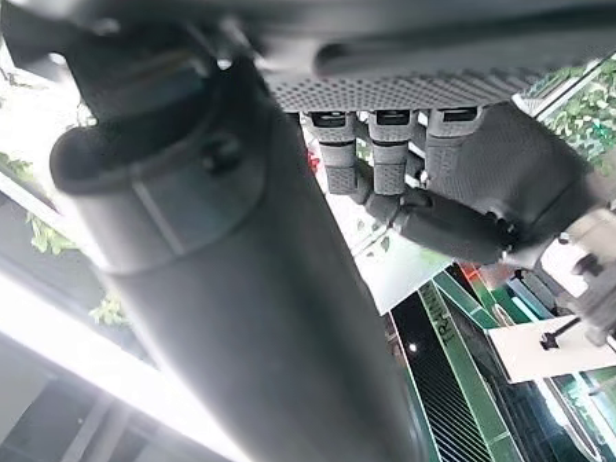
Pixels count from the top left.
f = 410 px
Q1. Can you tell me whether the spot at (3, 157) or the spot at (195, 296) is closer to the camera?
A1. Pretty sure it's the spot at (195, 296).

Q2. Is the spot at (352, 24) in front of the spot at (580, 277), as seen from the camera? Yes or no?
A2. yes

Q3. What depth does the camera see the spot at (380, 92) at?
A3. About 3.1 in from the camera.

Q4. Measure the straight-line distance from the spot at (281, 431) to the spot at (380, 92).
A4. approx 2.5 in

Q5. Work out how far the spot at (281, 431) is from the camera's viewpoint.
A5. It's 2.6 in away.

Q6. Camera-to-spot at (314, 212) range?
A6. Maybe 2.5 in.

